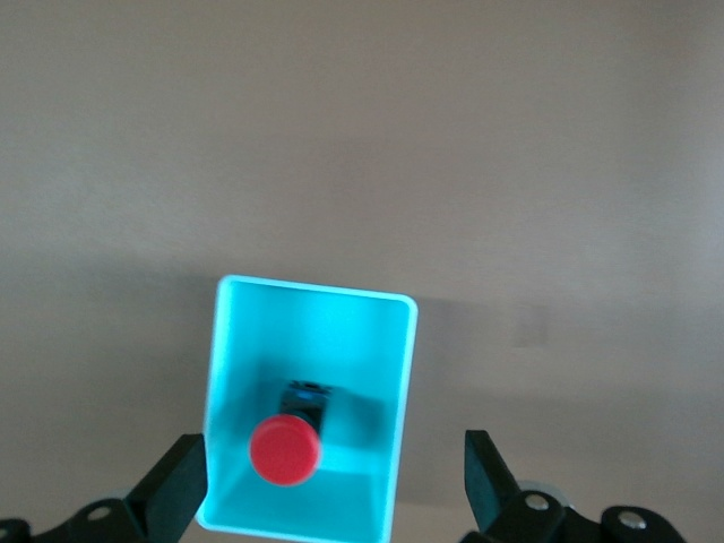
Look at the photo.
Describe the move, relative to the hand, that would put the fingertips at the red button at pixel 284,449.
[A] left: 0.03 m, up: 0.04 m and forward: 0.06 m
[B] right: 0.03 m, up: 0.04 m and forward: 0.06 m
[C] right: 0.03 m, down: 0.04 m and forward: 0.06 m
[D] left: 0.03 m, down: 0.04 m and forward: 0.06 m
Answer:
[D] left: 0.03 m, down: 0.04 m and forward: 0.06 m
